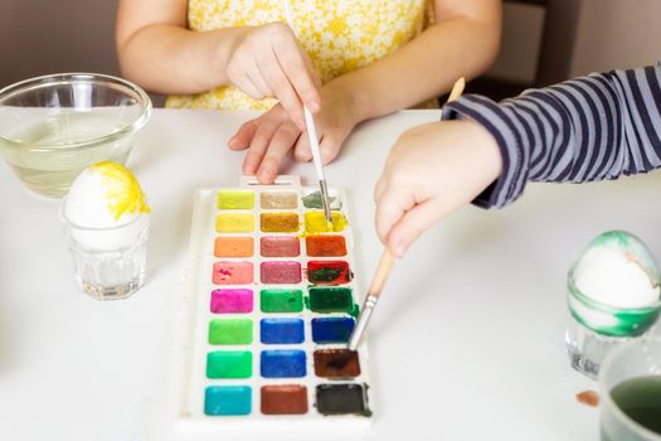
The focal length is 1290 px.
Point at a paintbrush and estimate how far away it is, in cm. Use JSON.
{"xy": [385, 266], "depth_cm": 73.7}
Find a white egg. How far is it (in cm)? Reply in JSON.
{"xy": [106, 208], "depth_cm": 74.8}
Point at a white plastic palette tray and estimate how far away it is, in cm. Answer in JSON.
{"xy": [270, 313], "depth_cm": 75.4}
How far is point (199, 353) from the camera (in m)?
0.727
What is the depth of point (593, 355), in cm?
72.1
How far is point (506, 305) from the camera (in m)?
0.777
